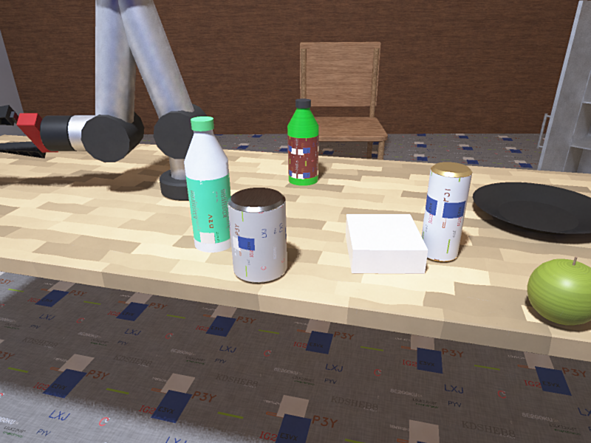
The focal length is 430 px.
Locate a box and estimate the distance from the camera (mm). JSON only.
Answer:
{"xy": [385, 244], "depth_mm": 583}

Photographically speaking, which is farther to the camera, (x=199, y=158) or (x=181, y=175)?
(x=181, y=175)

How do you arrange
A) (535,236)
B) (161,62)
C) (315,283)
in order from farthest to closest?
(161,62) > (535,236) > (315,283)

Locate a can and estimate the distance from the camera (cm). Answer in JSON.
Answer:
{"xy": [258, 234], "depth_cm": 53.4}

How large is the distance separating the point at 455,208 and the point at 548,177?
48.0cm

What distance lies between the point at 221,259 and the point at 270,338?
90.7 centimetres

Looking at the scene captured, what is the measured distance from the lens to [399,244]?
584mm

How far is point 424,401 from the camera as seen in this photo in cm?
122.6

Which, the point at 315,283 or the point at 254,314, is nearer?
the point at 315,283

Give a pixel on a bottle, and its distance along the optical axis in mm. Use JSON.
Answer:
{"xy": [207, 187], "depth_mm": 600}

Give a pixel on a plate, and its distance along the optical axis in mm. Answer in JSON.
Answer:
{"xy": [536, 207], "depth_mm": 772}

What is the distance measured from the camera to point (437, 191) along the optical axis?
572mm

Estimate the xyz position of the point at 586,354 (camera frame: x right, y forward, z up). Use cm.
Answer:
(32.0, 47.4, -14.6)

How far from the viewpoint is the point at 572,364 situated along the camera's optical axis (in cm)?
134.8

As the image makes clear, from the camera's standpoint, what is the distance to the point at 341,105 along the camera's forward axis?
239.0 cm

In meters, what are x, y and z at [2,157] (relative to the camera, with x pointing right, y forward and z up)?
(-0.732, 1.080, 0.160)

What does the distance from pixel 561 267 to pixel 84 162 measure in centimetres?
100.0

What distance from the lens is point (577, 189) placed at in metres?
0.857

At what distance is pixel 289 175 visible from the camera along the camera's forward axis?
0.899m

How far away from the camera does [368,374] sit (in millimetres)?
1317

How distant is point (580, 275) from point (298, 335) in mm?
1111
